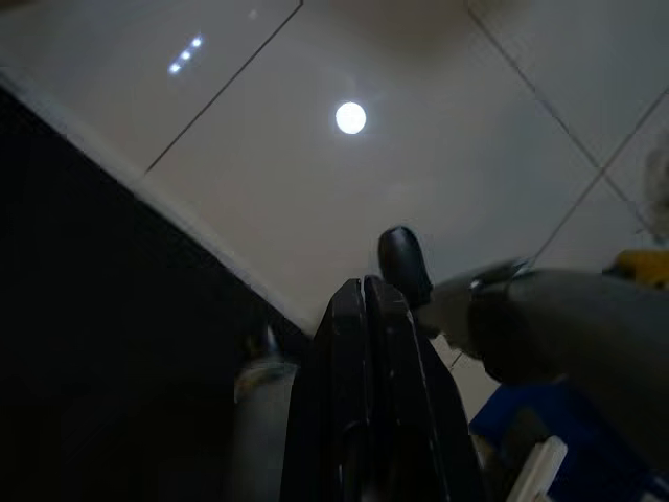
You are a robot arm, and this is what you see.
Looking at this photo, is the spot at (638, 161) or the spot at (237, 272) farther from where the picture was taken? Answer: The spot at (638, 161).
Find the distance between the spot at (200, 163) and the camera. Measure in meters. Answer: Roughly 0.641 m.
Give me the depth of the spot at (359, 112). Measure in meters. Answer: Roughly 0.681 m.
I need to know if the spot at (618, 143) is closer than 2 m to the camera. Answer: Yes.
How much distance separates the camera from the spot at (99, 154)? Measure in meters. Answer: Roughly 0.619 m.
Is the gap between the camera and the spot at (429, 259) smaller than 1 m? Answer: Yes.
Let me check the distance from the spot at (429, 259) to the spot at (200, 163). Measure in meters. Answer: Roughly 0.400 m.
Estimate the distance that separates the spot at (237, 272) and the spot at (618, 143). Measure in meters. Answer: Roughly 0.727 m.
